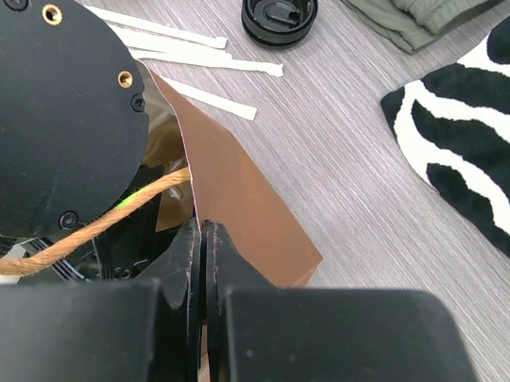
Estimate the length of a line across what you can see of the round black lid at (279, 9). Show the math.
True size ≈ 8.9 cm
Endpoints: (242, 9), (316, 9)
Size in pixels = 316 − 242 = 74 px
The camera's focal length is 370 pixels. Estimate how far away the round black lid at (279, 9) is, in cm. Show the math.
Distance = focal length × true size ÷ size in pixels = 370 × 8.9 ÷ 74 = 44.5 cm
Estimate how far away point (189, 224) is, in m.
0.138
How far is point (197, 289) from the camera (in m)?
0.086
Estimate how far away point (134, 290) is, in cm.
3.8
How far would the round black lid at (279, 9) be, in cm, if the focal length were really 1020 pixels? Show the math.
Distance = focal length × true size ÷ size in pixels = 1020 × 8.9 ÷ 74 = 122.7 cm
